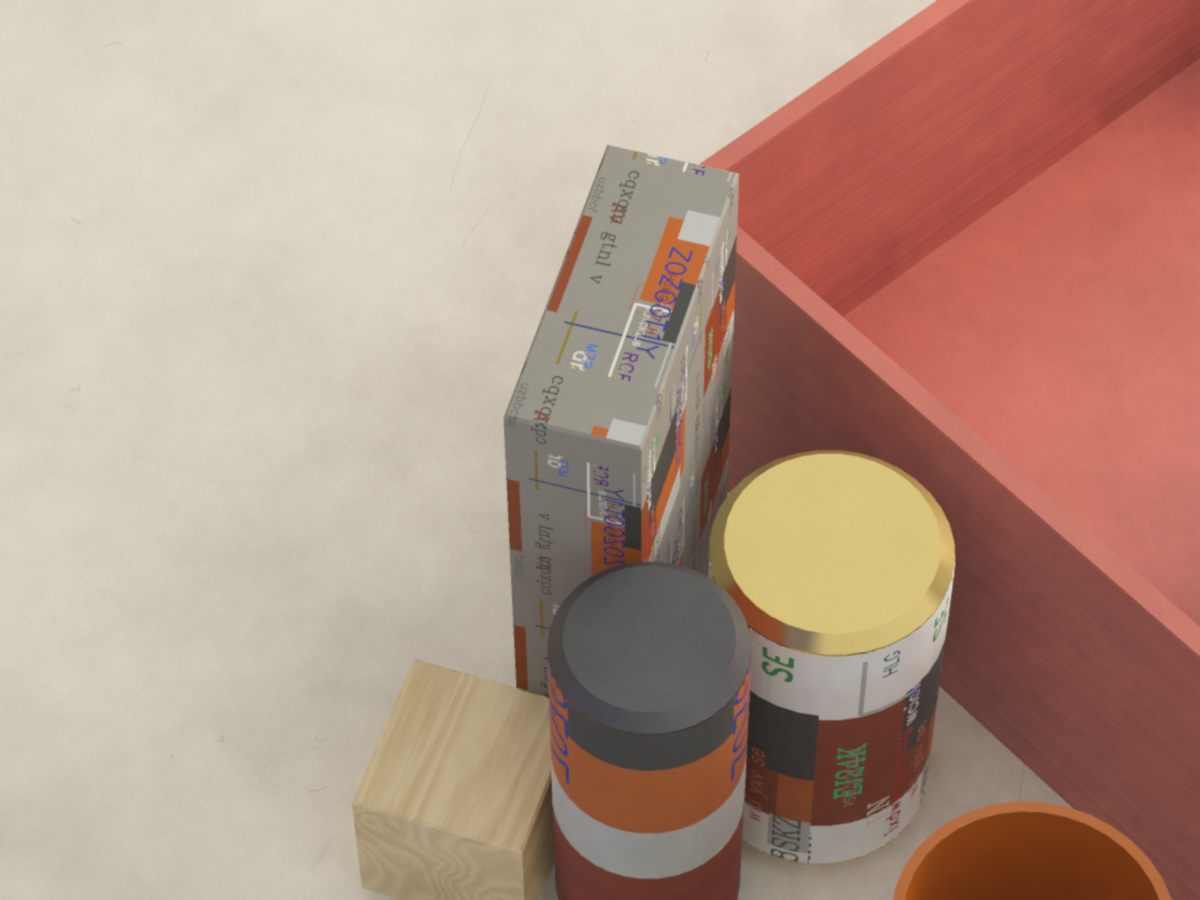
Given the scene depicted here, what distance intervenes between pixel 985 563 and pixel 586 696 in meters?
0.145

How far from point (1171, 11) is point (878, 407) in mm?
241

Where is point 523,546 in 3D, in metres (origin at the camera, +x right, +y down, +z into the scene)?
(-0.020, 0.026, 0.997)

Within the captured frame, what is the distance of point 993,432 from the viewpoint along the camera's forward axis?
3.822 ft

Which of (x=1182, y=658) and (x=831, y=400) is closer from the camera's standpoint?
(x=1182, y=658)

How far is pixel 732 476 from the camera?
1.147 meters

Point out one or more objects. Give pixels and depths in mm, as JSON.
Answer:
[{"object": "cube", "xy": [458, 792], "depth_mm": 1038}]

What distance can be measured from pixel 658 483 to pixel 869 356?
8.6 cm

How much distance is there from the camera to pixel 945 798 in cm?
109.3

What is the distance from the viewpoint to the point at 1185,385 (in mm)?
1175

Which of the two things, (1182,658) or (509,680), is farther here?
(509,680)

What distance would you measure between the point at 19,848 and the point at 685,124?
337 millimetres

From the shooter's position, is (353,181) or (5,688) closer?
(5,688)

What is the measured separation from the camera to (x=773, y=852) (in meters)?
1.075

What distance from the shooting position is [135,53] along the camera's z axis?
1262 mm

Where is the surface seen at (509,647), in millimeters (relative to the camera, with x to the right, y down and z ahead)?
(-27, 59, 1124)

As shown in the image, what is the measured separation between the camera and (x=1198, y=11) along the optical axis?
1.229 m

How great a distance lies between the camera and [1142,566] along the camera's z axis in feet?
3.726
